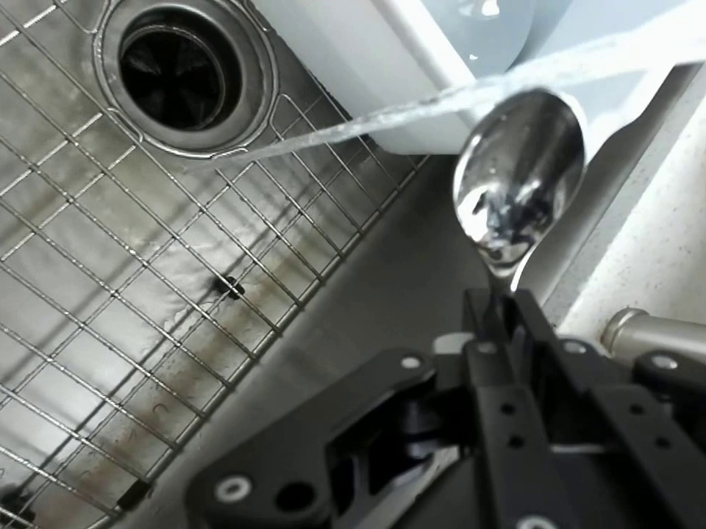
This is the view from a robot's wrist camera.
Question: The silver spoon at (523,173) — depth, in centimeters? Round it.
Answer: 16 centimeters

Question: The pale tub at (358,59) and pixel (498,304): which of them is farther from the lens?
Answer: the pale tub at (358,59)

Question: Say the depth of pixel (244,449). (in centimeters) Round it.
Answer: 9 centimeters

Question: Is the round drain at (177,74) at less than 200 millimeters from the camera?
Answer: no

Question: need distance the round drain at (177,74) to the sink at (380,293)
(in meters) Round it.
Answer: 0.22 meters

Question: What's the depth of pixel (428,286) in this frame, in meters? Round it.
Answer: 0.38 meters

